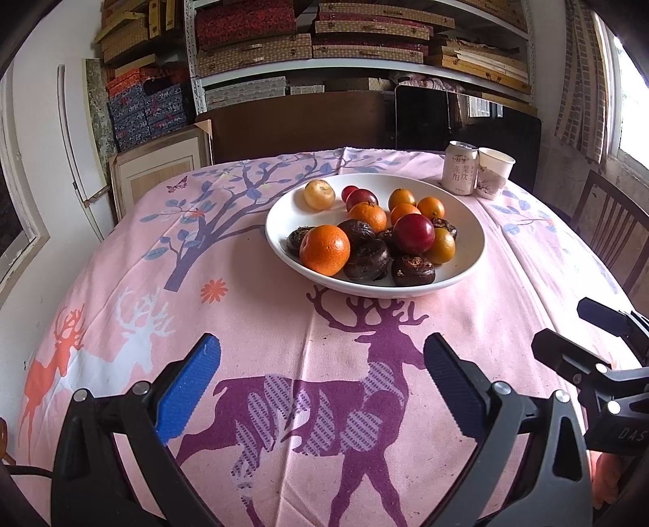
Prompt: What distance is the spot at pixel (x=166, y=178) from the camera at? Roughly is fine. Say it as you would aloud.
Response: One hundred one centimetres

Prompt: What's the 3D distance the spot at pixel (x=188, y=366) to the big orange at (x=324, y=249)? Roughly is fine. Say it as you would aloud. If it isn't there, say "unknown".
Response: Fourteen centimetres

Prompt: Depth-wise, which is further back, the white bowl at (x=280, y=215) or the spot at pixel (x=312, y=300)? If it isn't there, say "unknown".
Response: The white bowl at (x=280, y=215)

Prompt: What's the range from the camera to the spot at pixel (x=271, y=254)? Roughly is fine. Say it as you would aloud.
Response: Twenty-eight centimetres

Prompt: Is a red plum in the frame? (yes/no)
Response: Yes

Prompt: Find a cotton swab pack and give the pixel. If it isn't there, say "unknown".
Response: unknown

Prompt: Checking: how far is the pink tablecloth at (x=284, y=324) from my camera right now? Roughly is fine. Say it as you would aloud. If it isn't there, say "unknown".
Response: Twenty-one centimetres

